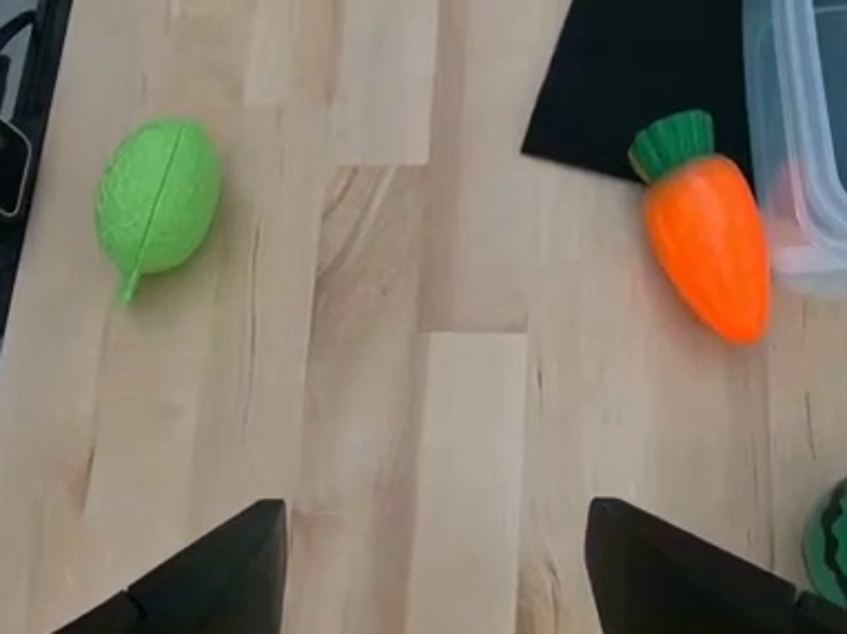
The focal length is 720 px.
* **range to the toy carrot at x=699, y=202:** 0.258 metres.
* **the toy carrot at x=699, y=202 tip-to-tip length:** 0.088 metres.
